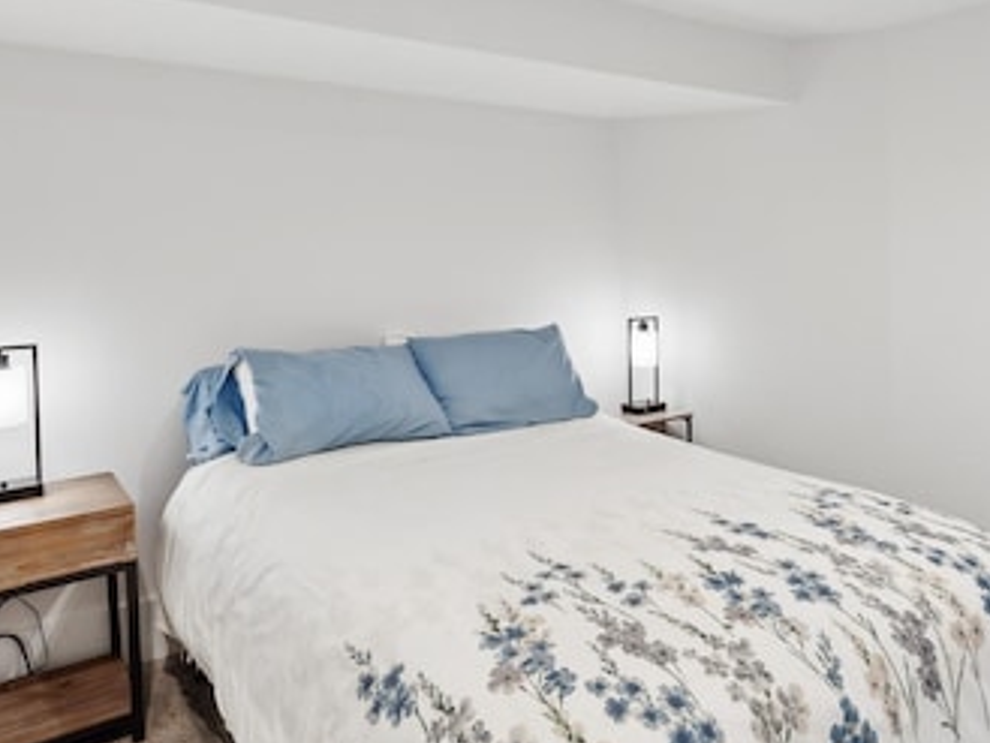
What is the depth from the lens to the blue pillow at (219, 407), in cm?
277.3
